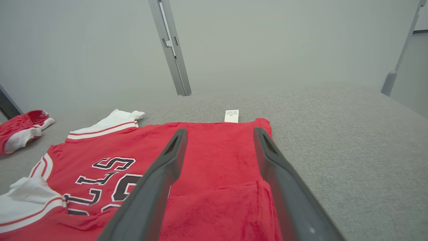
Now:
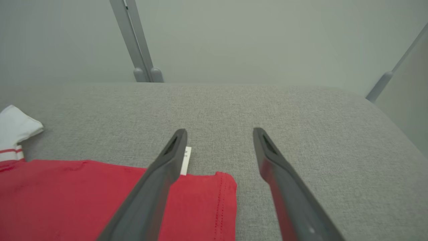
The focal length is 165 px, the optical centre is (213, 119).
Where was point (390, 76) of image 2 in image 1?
[395, 74]
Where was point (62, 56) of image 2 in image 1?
[125, 92]
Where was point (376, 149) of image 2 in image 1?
[365, 103]
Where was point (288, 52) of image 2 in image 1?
[297, 66]
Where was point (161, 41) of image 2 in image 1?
[197, 72]
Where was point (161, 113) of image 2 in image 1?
[213, 103]
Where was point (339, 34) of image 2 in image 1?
[337, 46]
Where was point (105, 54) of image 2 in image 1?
[156, 87]
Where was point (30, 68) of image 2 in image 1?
[100, 103]
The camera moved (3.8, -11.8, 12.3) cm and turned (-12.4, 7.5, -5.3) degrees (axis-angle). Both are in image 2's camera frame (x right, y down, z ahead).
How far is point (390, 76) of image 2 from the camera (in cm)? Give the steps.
In image 1: (395, 74)
Lens distortion: too large to triangulate
Depth ≈ 62.1 cm
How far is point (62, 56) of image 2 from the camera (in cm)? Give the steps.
In image 1: (125, 92)
Lens distortion: too large to triangulate
Depth ≈ 59.1 cm
